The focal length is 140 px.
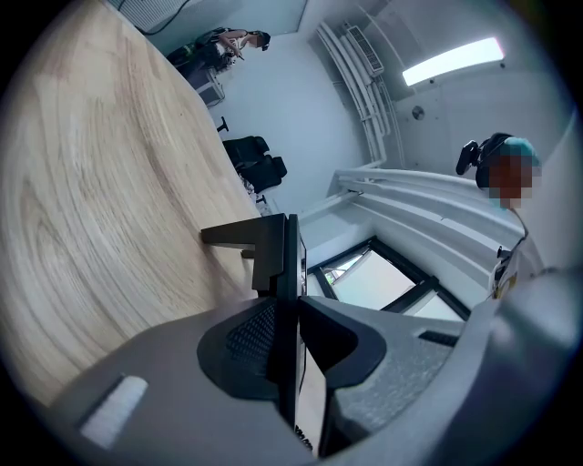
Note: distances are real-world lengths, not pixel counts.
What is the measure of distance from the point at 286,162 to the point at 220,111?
1.389 meters

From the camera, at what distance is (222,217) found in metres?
0.211

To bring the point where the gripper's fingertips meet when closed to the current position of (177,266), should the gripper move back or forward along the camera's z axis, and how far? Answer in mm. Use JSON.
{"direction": "back", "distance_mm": 21}

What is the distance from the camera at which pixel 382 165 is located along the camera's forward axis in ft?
6.608

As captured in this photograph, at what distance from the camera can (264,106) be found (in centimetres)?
174.0

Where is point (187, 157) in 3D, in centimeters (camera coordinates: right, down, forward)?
(-15.3, -10.7, 16.2)

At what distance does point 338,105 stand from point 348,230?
2.296 m

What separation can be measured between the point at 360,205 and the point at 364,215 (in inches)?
16.11

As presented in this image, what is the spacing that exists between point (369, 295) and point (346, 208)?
4.432 feet

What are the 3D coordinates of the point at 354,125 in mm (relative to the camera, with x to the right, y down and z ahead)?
(1203, -1979, 2078)

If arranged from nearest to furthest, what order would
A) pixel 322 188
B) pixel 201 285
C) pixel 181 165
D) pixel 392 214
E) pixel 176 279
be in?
pixel 176 279 < pixel 201 285 < pixel 181 165 < pixel 392 214 < pixel 322 188

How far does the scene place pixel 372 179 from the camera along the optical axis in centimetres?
209.1

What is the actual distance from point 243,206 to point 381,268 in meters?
1.677

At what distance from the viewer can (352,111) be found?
6.466ft

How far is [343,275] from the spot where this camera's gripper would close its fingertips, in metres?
1.865

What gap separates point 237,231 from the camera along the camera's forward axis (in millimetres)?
125

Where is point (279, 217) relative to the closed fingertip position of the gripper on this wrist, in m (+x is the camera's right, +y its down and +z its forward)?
(-0.017, -0.064, 0.001)

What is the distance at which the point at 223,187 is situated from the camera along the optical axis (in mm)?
274

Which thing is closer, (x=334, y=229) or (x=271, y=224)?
(x=271, y=224)

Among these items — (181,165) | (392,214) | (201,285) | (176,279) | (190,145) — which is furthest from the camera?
(392,214)

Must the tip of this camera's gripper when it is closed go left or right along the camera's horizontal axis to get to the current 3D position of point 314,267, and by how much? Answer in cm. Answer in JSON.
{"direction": "right", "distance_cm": 29.5}

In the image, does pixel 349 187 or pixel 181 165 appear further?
pixel 349 187

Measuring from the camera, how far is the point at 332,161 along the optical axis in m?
2.299

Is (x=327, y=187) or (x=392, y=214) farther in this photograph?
(x=327, y=187)

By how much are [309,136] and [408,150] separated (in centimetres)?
176.7

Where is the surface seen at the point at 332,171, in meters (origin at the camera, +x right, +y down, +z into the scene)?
(0.762, -1.087, 2.372)

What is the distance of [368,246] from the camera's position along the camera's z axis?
163.2 cm
